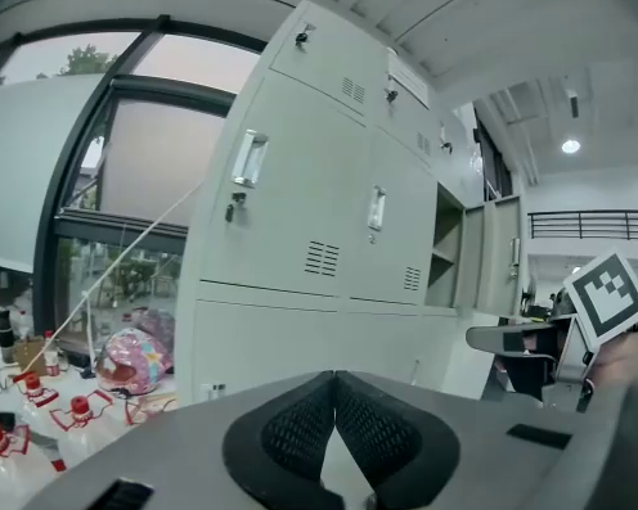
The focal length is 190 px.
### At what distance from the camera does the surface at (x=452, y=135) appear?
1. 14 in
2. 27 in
2

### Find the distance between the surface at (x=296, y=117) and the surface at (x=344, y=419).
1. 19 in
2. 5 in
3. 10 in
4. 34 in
1

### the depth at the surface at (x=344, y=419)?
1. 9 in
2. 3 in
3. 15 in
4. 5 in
2

